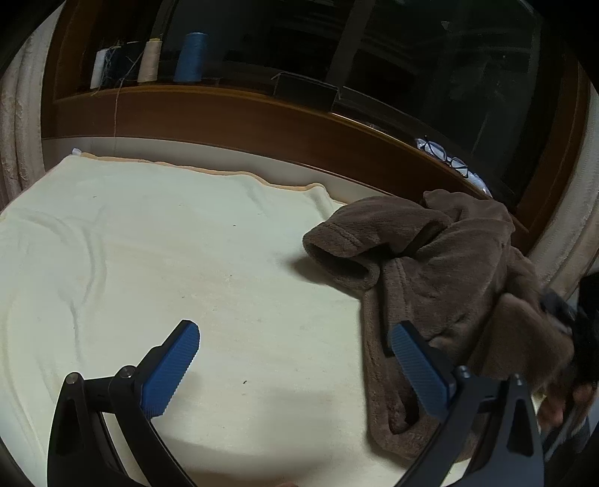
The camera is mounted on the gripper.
Question: How far does the bare cream cover @ (157, 244) sit from the spot at pixel (102, 290) (cm)? A rough figure will do. Answer in JSON.
Answer: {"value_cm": 9}

Question: How far does the camera sit from the brown fleece garment @ (442, 270) (cm)? A rough figure will do. Answer in JSON.
Answer: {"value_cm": 19}

Question: Between the wooden ledge @ (232, 112) and the spot at pixel (173, 372), what's the distance (cm)? A rough figure will do. Answer in JSON.
Answer: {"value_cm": 38}

Question: Which is farther away in this picture, the wooden ledge @ (232, 112) or the bare cream cover @ (157, 244)? Answer in JSON.
Answer: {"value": "wooden ledge"}

Question: Please estimate how far the brown fleece garment @ (442, 270) lies from the spot at pixel (171, 276). Measure in cm. A rough figure will do. Answer in JSON.
Answer: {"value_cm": 27}

